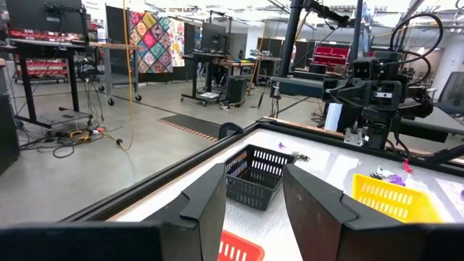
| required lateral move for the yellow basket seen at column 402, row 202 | right |
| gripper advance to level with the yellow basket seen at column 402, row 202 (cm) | 23.6 |
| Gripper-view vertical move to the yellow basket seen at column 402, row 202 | down |
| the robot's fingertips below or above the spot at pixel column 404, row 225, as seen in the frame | above |
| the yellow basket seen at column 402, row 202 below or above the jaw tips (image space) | below |
